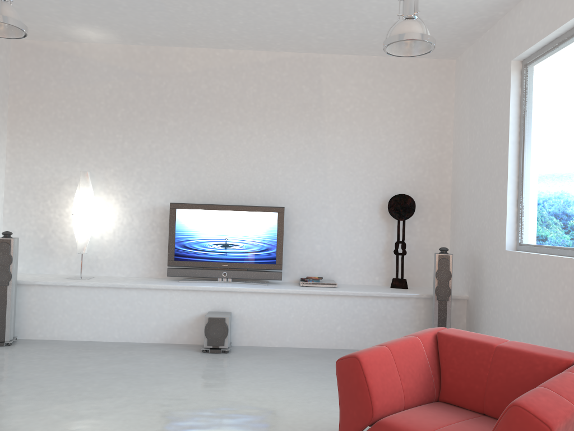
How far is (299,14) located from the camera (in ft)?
16.6

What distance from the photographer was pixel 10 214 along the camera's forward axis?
6.07m

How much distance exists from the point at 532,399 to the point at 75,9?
5.30m

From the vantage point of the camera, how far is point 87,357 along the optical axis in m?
4.85

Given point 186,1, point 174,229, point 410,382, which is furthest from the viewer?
point 174,229

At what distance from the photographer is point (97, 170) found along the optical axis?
6.10 metres

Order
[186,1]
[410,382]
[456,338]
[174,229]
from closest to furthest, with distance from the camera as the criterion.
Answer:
[410,382] → [456,338] → [186,1] → [174,229]

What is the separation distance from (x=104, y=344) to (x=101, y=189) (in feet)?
6.21

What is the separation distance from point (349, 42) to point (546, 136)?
250 cm

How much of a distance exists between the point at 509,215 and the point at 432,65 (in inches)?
95.6

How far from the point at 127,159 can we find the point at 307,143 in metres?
2.22

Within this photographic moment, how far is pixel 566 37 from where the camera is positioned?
4.00m

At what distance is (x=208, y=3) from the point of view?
4867 millimetres

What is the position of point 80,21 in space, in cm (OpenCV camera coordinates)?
(-226, -212, 545)

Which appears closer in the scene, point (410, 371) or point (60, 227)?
point (410, 371)

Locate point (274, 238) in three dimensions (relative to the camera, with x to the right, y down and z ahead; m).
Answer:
(-0.14, 0.28, 5.90)

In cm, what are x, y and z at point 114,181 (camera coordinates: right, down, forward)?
(-212, -42, 610)

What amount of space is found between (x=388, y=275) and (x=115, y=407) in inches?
144

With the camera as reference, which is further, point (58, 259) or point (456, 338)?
point (58, 259)

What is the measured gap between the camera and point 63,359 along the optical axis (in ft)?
15.6

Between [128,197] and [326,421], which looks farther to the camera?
[128,197]

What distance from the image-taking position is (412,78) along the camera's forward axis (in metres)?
6.21

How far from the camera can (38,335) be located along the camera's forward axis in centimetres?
546
